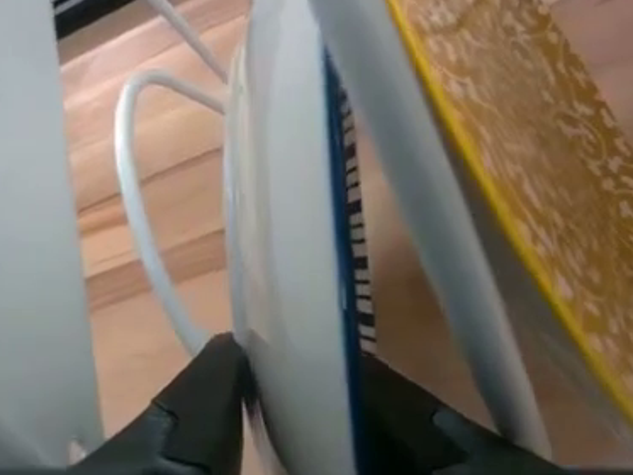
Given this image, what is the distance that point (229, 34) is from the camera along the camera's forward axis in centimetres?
33.5

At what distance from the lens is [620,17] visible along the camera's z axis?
0.282 metres

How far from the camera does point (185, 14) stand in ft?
1.139

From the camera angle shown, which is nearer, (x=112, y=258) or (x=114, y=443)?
(x=114, y=443)

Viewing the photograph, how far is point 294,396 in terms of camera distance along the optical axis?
0.079m

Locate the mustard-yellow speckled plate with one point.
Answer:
(548, 189)

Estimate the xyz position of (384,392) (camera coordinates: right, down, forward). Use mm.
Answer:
(9, 22, 79)

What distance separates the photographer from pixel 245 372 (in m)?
0.089

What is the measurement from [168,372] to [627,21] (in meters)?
0.277

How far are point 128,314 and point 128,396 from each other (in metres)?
0.045

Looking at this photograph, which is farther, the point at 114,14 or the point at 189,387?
the point at 114,14

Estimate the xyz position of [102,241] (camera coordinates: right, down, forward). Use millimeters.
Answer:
(-128, 2, 314)

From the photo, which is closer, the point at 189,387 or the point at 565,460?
the point at 189,387

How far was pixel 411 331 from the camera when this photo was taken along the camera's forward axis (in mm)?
258

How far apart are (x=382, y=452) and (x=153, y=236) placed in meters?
0.260

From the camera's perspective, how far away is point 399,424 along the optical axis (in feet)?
0.227

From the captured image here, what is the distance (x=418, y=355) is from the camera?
0.254 meters

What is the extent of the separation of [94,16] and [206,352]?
352 millimetres
